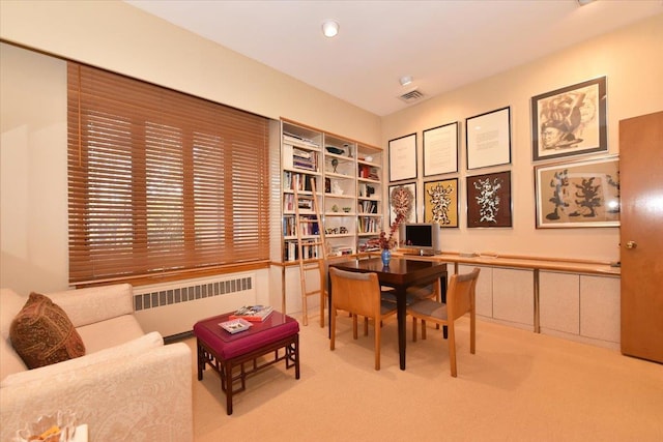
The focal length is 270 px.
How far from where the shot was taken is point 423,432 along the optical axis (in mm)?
1567

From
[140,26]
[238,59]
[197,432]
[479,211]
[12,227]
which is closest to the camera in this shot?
[197,432]

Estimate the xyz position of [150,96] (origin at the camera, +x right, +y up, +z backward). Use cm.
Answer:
(-177, 122, -261)

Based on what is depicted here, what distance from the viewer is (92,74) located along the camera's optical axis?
90.6 inches

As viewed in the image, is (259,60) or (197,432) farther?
(259,60)

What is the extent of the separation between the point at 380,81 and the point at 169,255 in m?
3.42

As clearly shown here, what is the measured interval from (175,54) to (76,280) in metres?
2.27

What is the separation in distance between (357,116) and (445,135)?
4.79 feet

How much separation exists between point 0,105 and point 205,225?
1721 mm

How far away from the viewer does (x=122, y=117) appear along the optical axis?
245 centimetres

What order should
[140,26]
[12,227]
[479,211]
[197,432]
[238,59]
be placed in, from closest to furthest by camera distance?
[197,432]
[12,227]
[140,26]
[238,59]
[479,211]

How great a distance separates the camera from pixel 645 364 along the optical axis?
7.41 feet

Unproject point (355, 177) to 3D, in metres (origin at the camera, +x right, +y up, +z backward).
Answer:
(0.40, 0.72, -4.37)

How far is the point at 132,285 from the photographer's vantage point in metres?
2.46

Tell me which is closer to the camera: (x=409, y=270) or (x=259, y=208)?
(x=409, y=270)

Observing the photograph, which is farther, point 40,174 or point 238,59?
point 238,59

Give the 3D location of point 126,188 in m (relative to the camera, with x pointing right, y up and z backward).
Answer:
(-1.90, 0.30, -2.46)

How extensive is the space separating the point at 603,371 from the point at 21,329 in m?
3.83

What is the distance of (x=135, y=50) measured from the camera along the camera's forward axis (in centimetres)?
239

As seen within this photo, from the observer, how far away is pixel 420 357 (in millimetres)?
2422

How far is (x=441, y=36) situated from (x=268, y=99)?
2071 mm

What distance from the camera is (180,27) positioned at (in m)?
2.65

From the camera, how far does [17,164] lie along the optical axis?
2.05 metres
